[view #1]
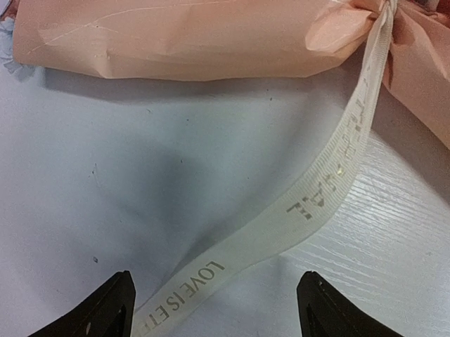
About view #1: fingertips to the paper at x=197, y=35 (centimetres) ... 10.6
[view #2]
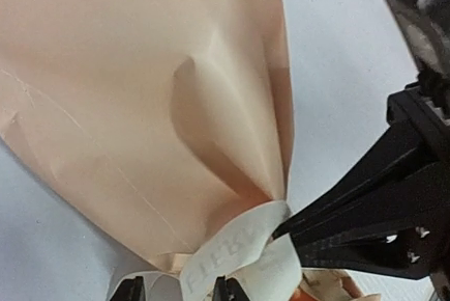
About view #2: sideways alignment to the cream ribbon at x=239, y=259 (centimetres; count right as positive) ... 2.2
